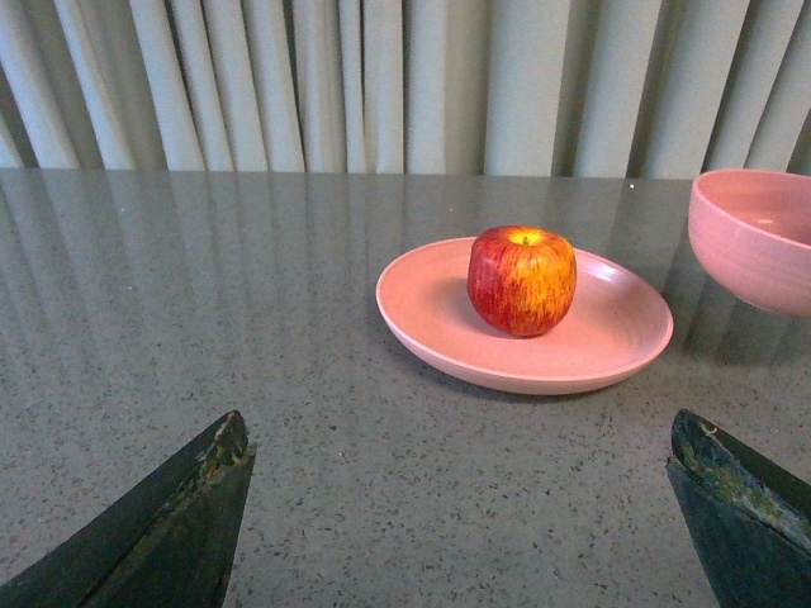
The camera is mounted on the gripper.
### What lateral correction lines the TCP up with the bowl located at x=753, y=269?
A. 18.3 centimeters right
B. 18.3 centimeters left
A

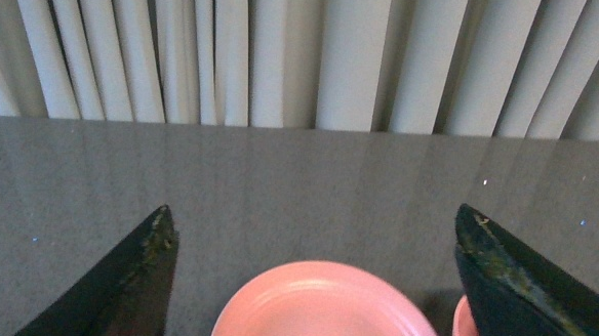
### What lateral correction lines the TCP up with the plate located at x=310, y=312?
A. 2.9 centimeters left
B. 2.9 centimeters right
B

